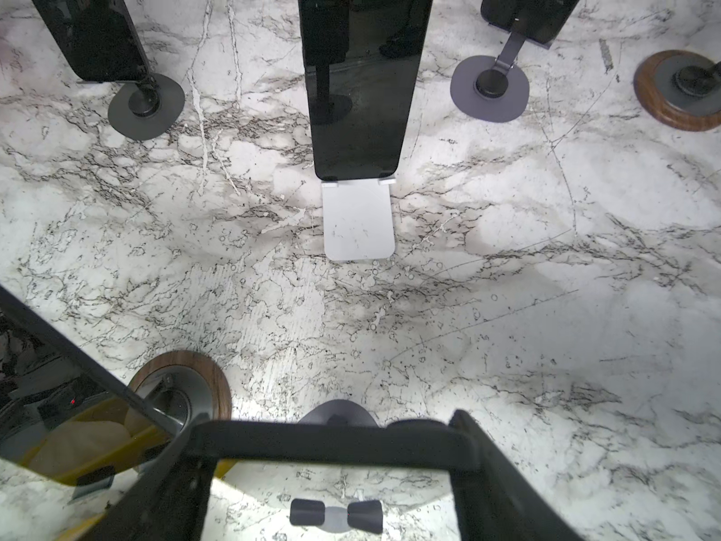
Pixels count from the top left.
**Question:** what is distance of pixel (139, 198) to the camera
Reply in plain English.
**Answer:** Pixel (139, 198) sits 0.285 m from the camera.

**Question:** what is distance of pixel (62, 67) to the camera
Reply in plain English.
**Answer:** Pixel (62, 67) sits 0.316 m from the camera.

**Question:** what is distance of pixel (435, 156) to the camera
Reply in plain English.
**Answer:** Pixel (435, 156) sits 0.317 m from the camera.

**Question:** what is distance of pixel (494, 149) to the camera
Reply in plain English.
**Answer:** Pixel (494, 149) sits 0.323 m from the camera.

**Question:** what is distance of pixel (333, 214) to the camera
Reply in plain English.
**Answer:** Pixel (333, 214) sits 0.288 m from the camera.

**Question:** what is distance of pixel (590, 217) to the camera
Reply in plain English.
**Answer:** Pixel (590, 217) sits 0.309 m from the camera.

